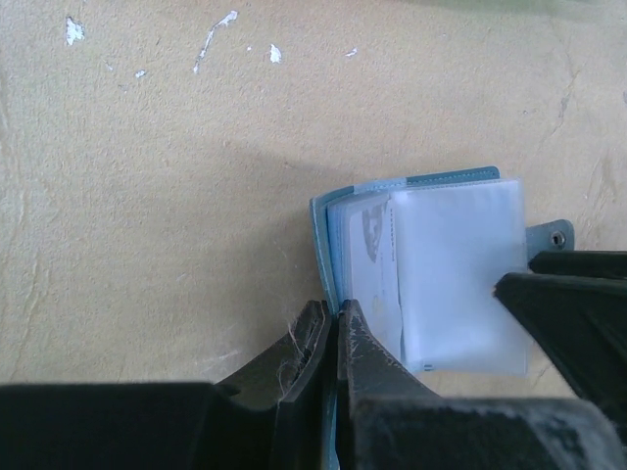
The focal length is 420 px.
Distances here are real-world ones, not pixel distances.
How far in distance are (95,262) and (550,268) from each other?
20.3cm

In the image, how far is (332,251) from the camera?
143 millimetres

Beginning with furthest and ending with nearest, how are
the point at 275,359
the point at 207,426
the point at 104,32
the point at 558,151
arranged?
the point at 558,151
the point at 104,32
the point at 275,359
the point at 207,426

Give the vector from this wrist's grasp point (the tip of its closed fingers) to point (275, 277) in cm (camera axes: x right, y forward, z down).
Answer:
(-2.4, 4.0, -0.8)

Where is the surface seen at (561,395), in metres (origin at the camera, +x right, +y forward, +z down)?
(0.173, 0.274, 0.112)

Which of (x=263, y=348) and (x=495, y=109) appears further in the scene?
(x=495, y=109)

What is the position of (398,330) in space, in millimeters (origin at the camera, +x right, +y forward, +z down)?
(41, 202, 47)

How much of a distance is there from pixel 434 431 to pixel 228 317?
0.159m

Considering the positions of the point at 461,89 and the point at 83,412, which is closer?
the point at 83,412

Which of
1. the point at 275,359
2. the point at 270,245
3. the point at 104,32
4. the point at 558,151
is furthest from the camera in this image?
the point at 558,151

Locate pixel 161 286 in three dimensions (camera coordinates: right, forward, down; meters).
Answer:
(-0.059, 0.171, 0.020)

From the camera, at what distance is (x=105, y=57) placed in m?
0.157

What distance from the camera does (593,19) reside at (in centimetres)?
25.4

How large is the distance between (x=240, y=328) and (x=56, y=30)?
127 mm

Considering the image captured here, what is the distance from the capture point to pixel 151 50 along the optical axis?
0.162 m

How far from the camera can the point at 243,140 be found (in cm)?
17.8

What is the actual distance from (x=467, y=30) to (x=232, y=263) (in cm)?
17.1

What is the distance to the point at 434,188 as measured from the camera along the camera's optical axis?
0.651ft

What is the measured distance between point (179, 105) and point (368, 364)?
0.128 meters

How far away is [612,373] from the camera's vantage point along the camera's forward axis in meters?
0.142

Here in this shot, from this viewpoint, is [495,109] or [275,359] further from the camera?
[495,109]

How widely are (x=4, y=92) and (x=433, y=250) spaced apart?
0.573 ft

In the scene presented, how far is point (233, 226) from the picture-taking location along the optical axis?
0.589 ft

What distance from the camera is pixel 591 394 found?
14.7 cm

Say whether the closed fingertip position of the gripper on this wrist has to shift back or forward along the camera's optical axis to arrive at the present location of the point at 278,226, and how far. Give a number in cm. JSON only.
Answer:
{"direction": "forward", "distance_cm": 3.9}

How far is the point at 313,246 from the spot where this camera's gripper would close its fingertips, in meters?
0.051

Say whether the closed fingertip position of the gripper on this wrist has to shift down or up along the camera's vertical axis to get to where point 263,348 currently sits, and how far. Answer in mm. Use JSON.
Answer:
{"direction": "down", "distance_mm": 24}
